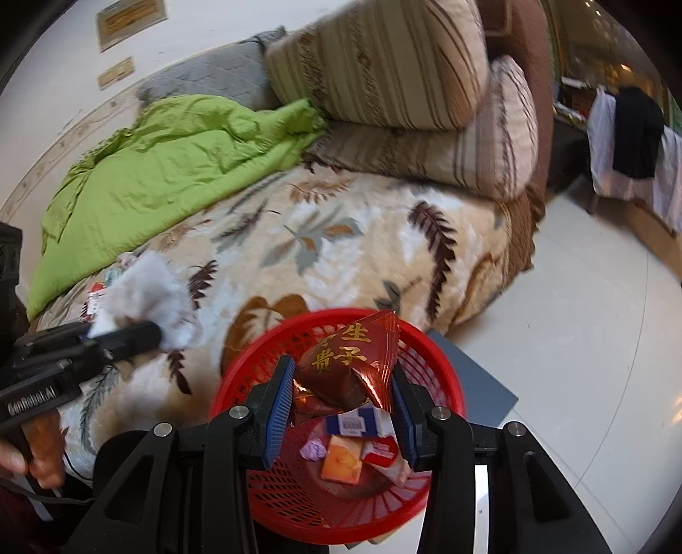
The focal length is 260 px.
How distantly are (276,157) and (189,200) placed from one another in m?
0.28

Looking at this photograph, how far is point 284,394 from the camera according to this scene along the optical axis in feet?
0.32

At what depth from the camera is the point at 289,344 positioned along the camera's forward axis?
25.9cm

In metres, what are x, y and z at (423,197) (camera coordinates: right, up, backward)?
(0.144, 0.162, -0.397)

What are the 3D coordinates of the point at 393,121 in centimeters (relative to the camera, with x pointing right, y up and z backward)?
(11.9, 35.9, -44.8)

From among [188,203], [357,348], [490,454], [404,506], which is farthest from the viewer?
[188,203]

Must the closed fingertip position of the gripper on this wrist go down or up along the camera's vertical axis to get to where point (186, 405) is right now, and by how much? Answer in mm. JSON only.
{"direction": "down", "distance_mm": 87}

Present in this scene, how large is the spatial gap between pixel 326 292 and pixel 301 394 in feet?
0.66

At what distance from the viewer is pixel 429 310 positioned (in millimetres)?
360

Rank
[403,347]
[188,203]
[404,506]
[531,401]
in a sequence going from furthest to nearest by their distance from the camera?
[188,203] → [531,401] → [403,347] → [404,506]

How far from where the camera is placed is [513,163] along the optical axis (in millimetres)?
306

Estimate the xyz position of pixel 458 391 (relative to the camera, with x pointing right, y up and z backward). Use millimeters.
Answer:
(93, -73, -174)

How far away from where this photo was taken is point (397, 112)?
414 mm

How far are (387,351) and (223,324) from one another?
0.24 meters

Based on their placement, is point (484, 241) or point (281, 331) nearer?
point (281, 331)

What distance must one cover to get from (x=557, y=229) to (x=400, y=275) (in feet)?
3.96

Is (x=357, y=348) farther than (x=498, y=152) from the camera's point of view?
No

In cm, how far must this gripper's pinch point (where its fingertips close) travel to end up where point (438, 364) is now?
10.8

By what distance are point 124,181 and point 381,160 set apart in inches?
31.25

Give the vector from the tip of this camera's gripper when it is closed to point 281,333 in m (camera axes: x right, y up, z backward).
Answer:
(-0.055, -0.002, -0.122)

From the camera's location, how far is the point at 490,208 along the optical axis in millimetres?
363

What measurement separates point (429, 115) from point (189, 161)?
0.70 metres

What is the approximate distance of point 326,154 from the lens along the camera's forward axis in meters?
0.62

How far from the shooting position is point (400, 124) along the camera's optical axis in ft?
1.44

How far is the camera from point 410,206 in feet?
1.26

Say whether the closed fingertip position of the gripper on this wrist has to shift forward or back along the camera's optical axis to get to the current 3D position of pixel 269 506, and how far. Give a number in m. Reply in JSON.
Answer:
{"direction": "forward", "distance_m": 0.023}

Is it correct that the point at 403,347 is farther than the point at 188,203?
No
